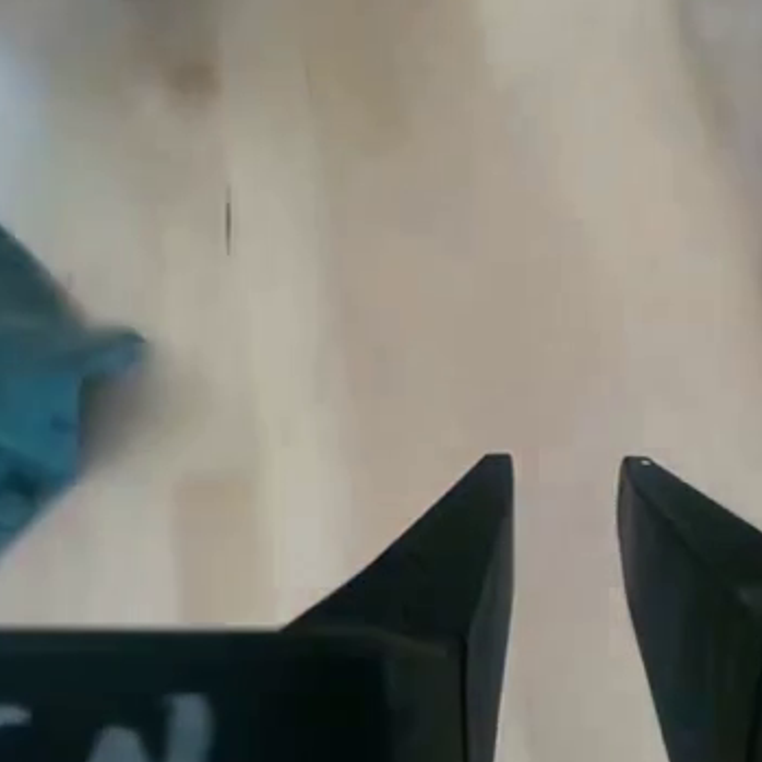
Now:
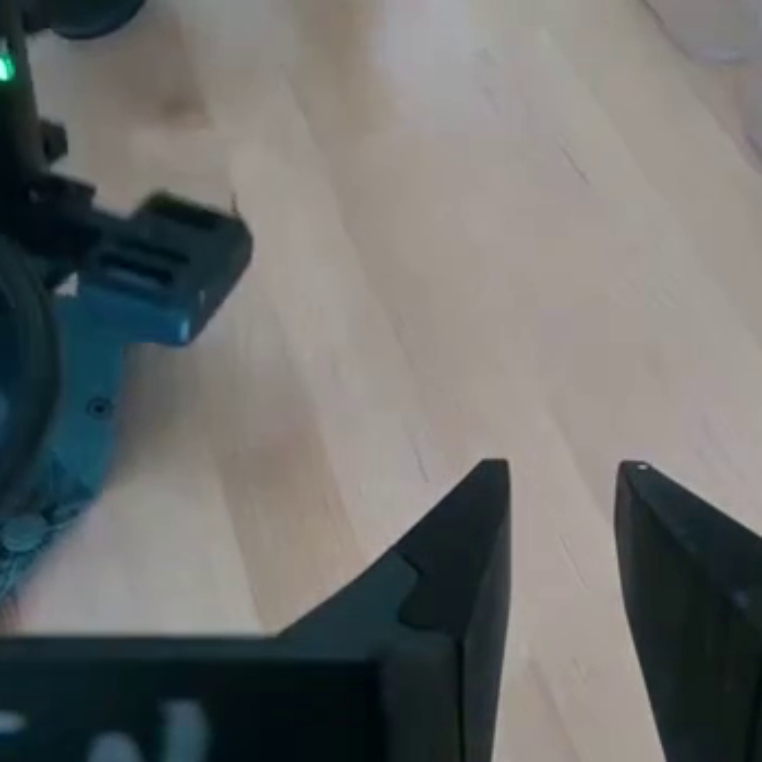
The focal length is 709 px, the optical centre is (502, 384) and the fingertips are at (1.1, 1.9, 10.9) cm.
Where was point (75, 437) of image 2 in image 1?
[38, 436]
